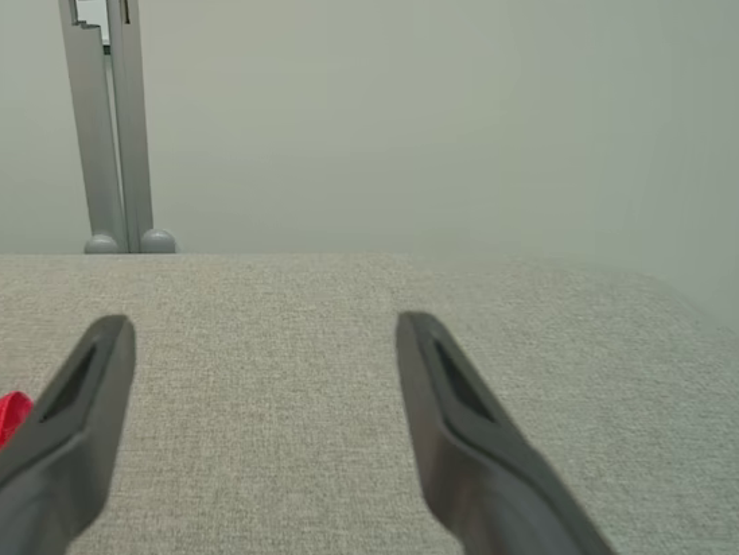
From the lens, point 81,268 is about 38.5 centimeters away.
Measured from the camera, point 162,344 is 32.4 centimeters away.
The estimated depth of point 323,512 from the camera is 25.0 centimeters.
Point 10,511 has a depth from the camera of 6.5 centimeters.
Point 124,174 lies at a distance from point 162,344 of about 37.8 centimeters.
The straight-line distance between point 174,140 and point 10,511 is 61.9 centimeters.
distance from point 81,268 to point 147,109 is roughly 28.8 centimeters
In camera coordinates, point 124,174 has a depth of 64.5 centimeters.
